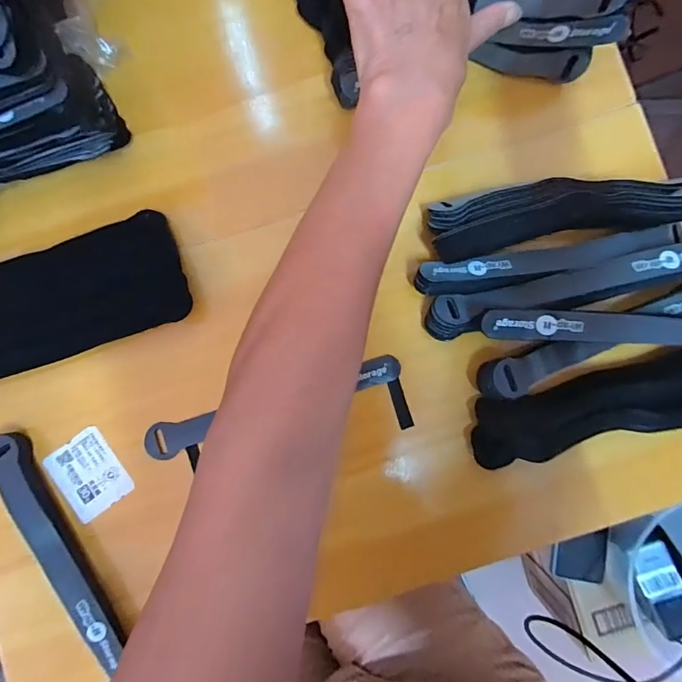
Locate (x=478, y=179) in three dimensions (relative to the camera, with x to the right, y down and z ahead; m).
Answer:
(0.106, -0.129, 0.331)

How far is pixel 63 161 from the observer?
11.36 inches

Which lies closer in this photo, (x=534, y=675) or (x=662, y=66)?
(x=534, y=675)

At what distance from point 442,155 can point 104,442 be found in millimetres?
348

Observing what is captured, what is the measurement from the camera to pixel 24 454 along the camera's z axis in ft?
1.003

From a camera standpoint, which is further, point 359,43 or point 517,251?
point 517,251

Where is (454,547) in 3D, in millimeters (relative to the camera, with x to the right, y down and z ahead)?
(88, 161, 354)

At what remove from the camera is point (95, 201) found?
0.324 metres

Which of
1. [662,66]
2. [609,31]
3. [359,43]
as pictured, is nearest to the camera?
[359,43]

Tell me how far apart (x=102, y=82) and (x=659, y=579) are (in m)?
0.881

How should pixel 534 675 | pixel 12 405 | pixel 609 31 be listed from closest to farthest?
pixel 609 31 → pixel 12 405 → pixel 534 675

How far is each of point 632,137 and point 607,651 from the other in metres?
0.683

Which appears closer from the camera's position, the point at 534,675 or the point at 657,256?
the point at 657,256

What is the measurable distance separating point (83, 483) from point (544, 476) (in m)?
0.354

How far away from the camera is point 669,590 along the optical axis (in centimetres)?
63.2

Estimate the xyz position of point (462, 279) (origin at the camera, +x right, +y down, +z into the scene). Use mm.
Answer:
(87, -47, 311)

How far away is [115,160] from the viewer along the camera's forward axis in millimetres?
317

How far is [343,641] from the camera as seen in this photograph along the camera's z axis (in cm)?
46.4

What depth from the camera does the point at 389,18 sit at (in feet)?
0.749

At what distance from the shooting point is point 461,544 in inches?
13.95

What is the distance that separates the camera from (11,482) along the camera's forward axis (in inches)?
11.69

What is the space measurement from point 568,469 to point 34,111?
45.8cm

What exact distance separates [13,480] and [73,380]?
0.080 metres
